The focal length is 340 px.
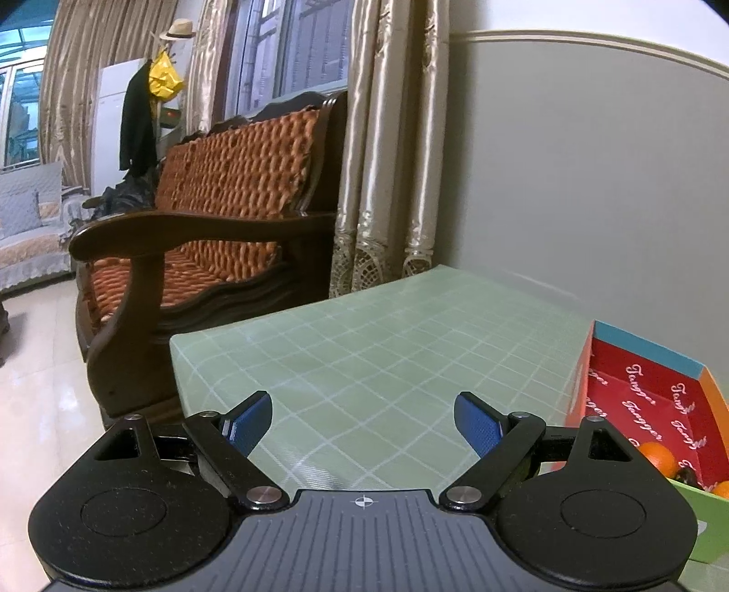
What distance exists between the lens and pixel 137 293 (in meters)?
0.516

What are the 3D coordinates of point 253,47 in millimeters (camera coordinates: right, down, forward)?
(-636, -1545, 1450)

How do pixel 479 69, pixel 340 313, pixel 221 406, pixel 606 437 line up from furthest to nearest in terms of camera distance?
1. pixel 479 69
2. pixel 340 313
3. pixel 221 406
4. pixel 606 437

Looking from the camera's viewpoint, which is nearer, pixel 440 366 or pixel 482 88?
pixel 440 366

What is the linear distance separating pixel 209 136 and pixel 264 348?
1349 mm

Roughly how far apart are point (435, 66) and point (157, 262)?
65.6 cm

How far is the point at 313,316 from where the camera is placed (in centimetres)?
39.6

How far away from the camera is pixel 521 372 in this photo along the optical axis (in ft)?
1.048

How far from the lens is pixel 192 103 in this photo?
4.933 ft

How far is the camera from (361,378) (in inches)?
11.48

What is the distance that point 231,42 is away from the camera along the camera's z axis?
1359 mm

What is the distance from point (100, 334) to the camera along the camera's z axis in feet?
1.658

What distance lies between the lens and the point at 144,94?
149.6cm

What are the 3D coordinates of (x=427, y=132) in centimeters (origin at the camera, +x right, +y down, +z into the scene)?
(12.9, -36.5, 60.9)

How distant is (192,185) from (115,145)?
1612 millimetres

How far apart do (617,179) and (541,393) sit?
17.76 inches

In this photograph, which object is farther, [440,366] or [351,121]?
[351,121]
